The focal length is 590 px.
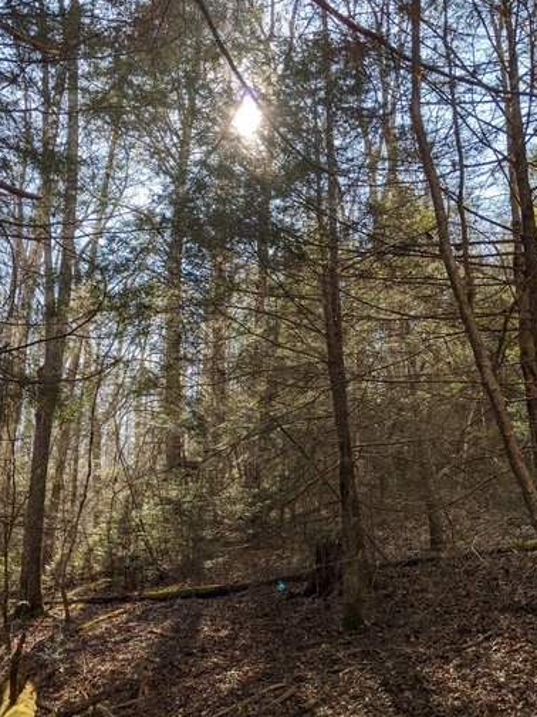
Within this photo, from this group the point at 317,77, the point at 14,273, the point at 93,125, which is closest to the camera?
the point at 14,273

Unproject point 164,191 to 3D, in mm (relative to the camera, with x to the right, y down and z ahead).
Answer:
(-1253, -2002, 6969)

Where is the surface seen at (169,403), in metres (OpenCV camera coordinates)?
(-1.57, 0.71, 9.29)

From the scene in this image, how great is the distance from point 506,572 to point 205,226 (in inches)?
217

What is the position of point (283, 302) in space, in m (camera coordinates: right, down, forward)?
(0.18, -0.69, 7.23)

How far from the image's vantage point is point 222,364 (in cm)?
1104

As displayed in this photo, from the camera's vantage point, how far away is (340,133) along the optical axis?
6.42m

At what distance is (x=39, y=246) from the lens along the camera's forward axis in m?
13.1

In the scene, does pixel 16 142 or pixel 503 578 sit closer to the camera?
pixel 16 142

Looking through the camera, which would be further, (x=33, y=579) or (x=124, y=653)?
(x=33, y=579)

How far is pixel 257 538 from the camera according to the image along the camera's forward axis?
6982 millimetres

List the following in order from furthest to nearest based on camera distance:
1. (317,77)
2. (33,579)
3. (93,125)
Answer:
(33,579), (93,125), (317,77)

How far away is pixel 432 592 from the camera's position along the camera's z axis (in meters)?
6.72

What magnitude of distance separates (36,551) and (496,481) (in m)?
7.68

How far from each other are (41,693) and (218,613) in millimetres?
2629

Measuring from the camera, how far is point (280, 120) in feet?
20.2

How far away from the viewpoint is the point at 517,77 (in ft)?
14.3

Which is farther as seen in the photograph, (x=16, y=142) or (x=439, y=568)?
(x=439, y=568)

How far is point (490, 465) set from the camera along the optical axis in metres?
6.41

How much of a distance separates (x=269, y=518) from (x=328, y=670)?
1.98 m

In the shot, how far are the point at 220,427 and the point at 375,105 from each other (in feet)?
15.1

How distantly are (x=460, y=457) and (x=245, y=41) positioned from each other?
16.4 ft

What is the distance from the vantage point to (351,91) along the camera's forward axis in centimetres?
598
